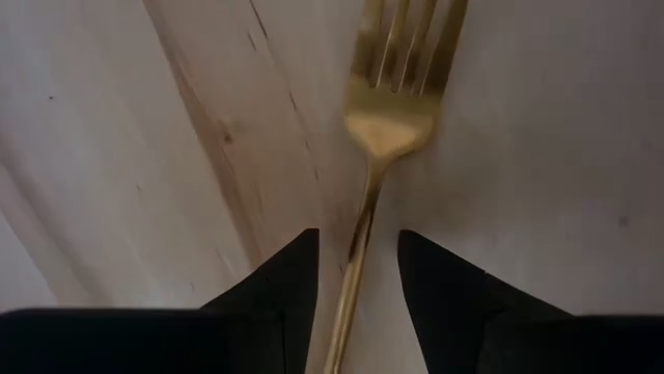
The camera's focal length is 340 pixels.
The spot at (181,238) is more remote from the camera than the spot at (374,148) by 2.5 cm.
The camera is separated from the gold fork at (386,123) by 9.7 cm.
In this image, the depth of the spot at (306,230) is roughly 10.4 cm.
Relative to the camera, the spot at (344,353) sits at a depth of 13.3 cm.
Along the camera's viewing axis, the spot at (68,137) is 11.7 cm out.
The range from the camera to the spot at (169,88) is 10.7 cm.
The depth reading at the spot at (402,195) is 10.8 cm.
